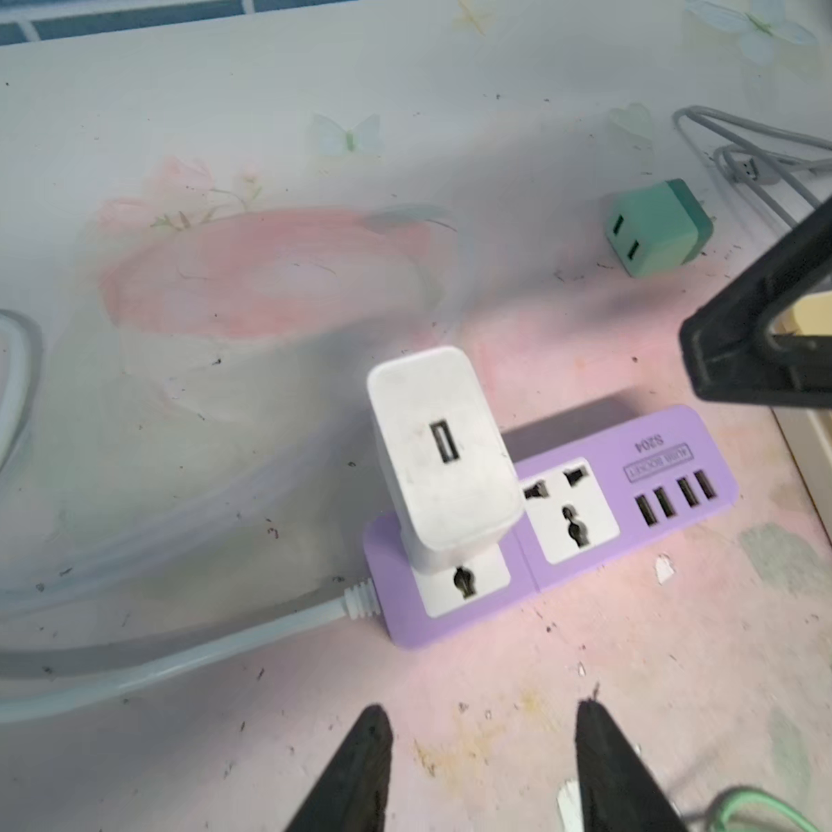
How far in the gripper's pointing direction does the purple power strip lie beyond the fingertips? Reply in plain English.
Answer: Approximately 12.0 centimeters.
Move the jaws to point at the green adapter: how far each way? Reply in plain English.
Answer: I'd say 9.8 centimeters right and 7.3 centimeters up.
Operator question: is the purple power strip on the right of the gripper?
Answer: yes
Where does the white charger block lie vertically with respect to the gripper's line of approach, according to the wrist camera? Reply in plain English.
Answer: Jog 2.3 centimeters up.
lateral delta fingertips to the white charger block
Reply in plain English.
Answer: My estimate is 1.0 centimeters left.
